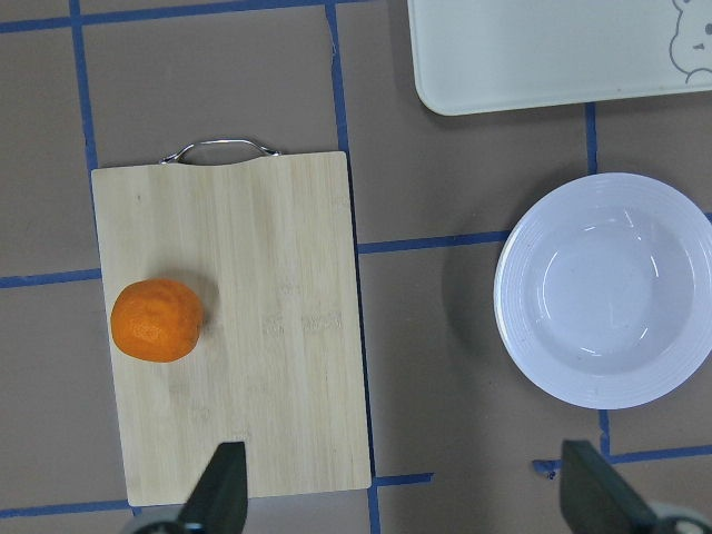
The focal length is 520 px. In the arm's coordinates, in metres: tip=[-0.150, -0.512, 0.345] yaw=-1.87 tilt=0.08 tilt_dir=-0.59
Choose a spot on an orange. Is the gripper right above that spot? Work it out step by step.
Orange: pixel (157, 320)
Going straight down, the gripper lands at: (366, 315)
Error right in the image ≈ -0.175 m
Error up in the image ≈ 0.009 m
Image right, in the arm's axes = (cos(yaw), sin(yaw)) = (cos(-1.87), sin(-1.87)) = (-0.295, -0.956)
Image up, in the arm's axes = (-sin(yaw), cos(yaw)) = (0.956, -0.295)
Move = error right × image right + error up × image up = -0.175 × (-0.295, -0.956) + 0.009 × (0.956, -0.295) = (0.060, 0.165) m
Target = tip + move = (-0.150, -0.512) + (0.060, 0.165) = (-0.090, -0.347) m
Length of the move = √(0.060² + 0.165²) = 0.176 m
Lined up (within 0.02 m)? 0.176 ≥ 0.02, so no
